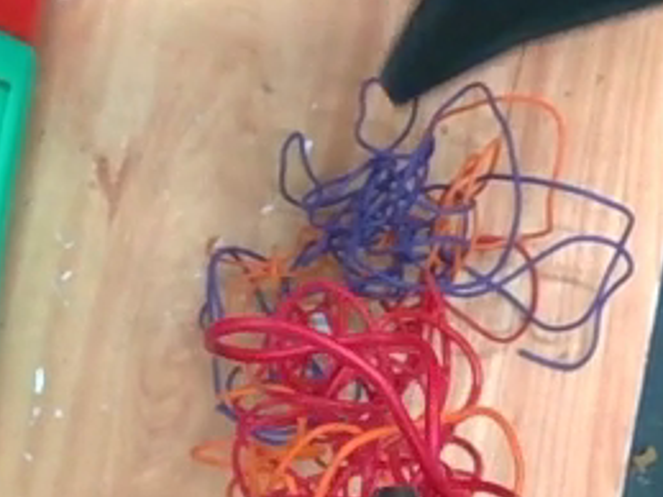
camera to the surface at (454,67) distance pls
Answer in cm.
21.3 centimeters
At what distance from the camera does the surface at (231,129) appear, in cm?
41.2 centimeters
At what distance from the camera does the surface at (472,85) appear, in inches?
16.3 inches
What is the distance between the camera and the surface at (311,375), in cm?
38.5 centimeters
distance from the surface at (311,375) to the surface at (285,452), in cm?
2.9 centimeters
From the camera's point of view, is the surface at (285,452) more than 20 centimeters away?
yes
